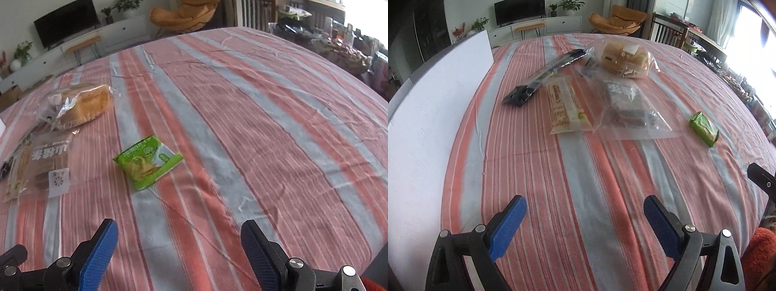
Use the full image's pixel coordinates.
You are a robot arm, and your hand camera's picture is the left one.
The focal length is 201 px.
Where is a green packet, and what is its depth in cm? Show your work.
Pixel: (147, 162)
Edge pixels: (127, 176), (166, 146)
Size in pixels = √((166 - 127)² + (176 - 146)²) = 49 px
Actual size ≈ 5.4 cm
Distance from the camera = focal length · actual size / size in pixels = 201 · 5.4 / 49 = 22.2 cm
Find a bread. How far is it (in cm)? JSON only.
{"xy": [82, 105], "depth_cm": 26.1}
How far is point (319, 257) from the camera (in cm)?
12.6
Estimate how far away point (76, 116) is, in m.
0.263
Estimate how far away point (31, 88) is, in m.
2.121
